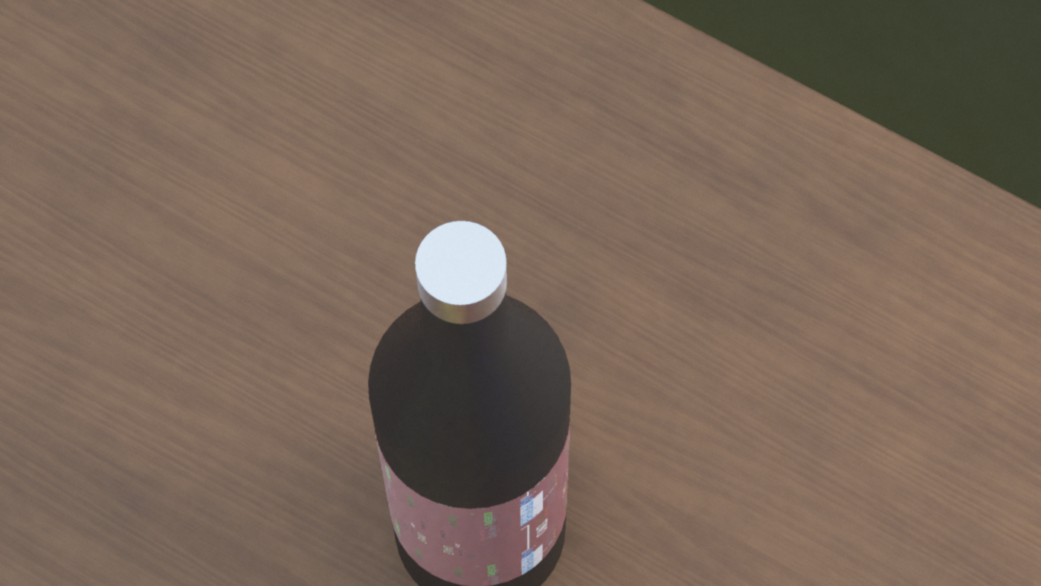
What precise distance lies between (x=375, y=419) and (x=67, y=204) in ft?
0.98

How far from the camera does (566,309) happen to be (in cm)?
112.3

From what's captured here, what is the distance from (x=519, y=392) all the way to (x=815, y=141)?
0.33 metres

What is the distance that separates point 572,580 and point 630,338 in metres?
0.12

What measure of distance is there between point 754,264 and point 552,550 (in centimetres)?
17.8

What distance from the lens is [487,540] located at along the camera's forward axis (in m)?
0.97

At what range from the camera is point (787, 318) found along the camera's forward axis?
44.14 inches

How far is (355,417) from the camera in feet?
3.62

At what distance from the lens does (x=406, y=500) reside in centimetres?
95.5

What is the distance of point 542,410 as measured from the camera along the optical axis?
892 mm

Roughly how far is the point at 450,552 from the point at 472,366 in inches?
6.28

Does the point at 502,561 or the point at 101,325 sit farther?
the point at 101,325

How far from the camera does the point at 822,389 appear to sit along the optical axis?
1.11 m

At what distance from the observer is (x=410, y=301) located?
1126 millimetres

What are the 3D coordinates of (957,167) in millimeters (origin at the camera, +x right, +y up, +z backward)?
(206, 59, -1150)

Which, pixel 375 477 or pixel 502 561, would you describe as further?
pixel 375 477

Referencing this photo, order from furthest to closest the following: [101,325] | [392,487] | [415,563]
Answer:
1. [101,325]
2. [415,563]
3. [392,487]

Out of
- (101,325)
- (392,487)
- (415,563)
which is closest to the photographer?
(392,487)

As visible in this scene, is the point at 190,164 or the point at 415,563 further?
the point at 190,164

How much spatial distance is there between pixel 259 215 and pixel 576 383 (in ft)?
0.56

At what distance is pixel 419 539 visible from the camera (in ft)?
3.27

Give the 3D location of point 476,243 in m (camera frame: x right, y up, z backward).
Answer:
(-0.015, 0.016, -0.808)

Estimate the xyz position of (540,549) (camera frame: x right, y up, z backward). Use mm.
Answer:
(8, -107, -1021)
